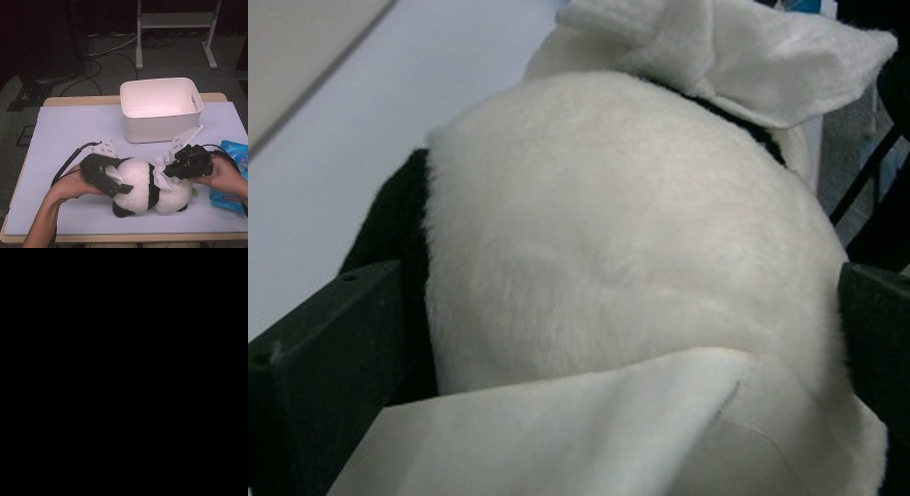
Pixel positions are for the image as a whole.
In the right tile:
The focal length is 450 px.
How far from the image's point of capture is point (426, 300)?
9.1 centimetres

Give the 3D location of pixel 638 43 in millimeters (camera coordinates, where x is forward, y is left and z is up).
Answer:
(132, -17, 60)

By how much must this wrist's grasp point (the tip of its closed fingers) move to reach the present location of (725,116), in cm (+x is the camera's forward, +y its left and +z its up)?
(1.3, -3.2, 4.5)

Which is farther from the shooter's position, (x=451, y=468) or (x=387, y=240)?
(x=387, y=240)

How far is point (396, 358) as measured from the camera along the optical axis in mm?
86

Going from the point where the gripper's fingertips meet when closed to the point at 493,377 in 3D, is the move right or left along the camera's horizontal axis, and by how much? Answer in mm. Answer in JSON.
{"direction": "left", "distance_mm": 25}

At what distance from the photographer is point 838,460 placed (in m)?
0.084

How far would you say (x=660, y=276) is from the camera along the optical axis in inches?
3.16

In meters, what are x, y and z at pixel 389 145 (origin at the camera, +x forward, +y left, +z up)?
(0.251, 0.106, 0.058)

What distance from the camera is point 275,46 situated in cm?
22.2

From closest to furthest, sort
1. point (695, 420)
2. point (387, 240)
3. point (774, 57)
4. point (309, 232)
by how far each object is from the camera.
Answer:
point (695, 420), point (387, 240), point (774, 57), point (309, 232)

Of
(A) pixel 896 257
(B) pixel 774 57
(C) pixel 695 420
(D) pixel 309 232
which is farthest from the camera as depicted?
(A) pixel 896 257

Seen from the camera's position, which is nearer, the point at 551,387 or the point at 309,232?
the point at 551,387

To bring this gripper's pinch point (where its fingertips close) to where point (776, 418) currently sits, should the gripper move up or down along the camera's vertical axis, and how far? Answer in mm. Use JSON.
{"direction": "down", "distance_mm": 22}

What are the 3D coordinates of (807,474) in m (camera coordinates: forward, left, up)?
(0.080, -0.041, -0.041)

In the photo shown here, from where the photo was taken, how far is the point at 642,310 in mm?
78

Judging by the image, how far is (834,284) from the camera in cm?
9.4

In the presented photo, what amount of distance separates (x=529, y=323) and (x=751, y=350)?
0.129ft

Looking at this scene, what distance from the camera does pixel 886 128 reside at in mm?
1491

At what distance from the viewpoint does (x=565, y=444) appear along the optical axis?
69 mm

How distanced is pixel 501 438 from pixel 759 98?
108 mm

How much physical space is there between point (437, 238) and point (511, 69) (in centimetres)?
23.9

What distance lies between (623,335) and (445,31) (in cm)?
29.7

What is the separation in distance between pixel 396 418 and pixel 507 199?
4.5 cm

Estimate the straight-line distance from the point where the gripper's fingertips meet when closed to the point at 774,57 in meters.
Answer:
0.072

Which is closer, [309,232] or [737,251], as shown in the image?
[737,251]

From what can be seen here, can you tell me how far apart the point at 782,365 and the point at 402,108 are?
0.256 metres
